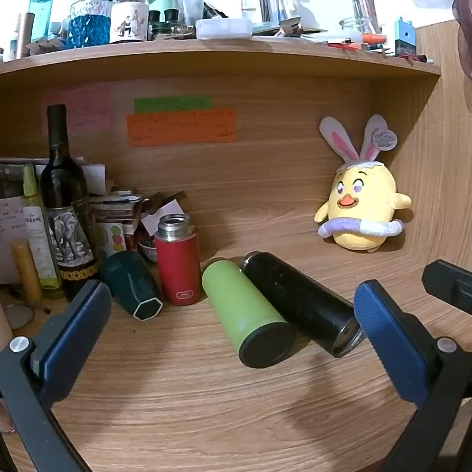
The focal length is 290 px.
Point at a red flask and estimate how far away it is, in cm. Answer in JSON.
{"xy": [178, 260], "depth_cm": 38.0}
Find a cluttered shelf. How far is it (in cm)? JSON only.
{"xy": [213, 51], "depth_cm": 30.7}
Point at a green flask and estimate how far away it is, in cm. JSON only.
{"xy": [246, 314], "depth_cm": 29.6}
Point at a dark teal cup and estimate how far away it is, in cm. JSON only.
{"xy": [132, 288], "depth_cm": 35.8}
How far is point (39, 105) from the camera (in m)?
0.45
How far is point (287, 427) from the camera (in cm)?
20.5
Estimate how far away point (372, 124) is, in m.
0.56
